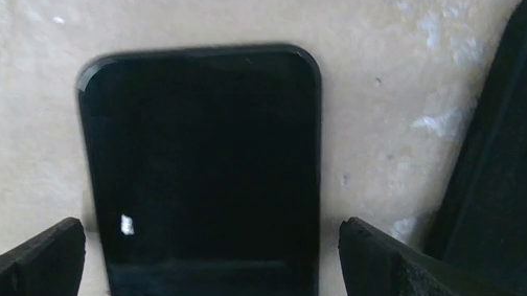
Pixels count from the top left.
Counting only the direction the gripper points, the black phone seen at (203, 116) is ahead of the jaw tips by 16 mm.
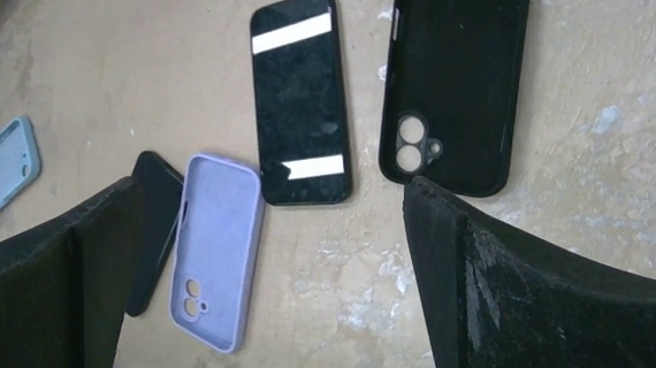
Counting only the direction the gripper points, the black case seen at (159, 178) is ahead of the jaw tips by 161 mm.
